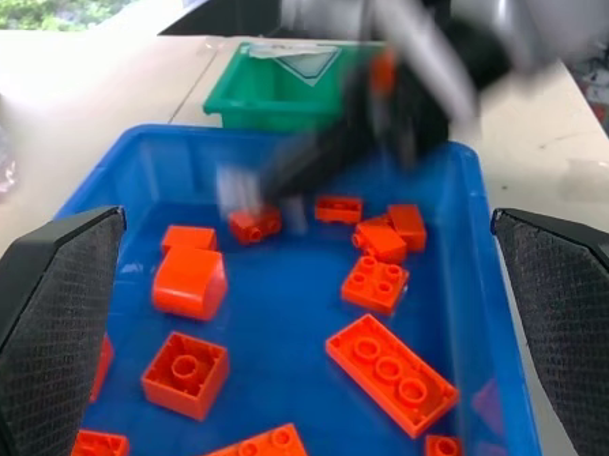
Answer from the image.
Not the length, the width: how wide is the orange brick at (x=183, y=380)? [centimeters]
roughly 3.4 centimeters
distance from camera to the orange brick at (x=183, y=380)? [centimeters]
roughly 24.5 centimeters
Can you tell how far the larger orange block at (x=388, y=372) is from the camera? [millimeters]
roughly 250 millimeters
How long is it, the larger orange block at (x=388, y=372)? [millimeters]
roughly 60 millimeters
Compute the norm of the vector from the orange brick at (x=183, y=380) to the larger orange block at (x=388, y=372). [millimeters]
roughly 95 millimeters
